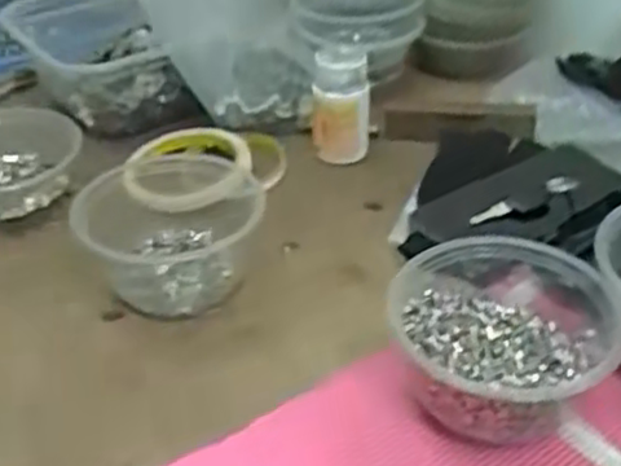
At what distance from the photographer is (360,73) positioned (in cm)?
63.1

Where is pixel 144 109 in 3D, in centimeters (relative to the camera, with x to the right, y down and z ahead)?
(-13.5, -10.0, 68.5)

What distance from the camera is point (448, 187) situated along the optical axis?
1.992 ft

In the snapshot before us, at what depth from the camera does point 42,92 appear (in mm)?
720

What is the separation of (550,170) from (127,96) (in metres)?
0.329

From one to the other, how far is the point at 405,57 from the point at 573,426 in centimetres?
38.8

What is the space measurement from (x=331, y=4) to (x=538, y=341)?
44.5cm

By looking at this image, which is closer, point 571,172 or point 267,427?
point 267,427

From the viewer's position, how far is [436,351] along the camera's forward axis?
0.403m

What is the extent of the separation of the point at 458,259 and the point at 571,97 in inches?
12.74

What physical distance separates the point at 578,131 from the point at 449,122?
10.3 cm

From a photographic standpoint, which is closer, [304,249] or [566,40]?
[304,249]

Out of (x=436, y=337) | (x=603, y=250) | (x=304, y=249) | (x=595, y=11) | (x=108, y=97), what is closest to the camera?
(x=436, y=337)

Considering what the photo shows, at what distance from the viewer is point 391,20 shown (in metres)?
0.708

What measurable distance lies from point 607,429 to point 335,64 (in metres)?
0.322

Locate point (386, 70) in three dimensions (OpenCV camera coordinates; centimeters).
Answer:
(6.5, -13.9, 72.0)

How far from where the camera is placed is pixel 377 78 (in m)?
0.722

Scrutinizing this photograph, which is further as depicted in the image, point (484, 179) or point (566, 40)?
point (566, 40)

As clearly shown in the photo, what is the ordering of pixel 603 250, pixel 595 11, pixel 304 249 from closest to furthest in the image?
1. pixel 603 250
2. pixel 304 249
3. pixel 595 11

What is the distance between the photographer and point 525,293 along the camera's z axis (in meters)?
0.524

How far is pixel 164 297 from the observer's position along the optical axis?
0.519 metres

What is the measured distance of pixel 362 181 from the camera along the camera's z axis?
2.112 feet

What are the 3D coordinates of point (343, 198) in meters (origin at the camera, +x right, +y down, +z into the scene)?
(0.025, -0.026, 0.634)
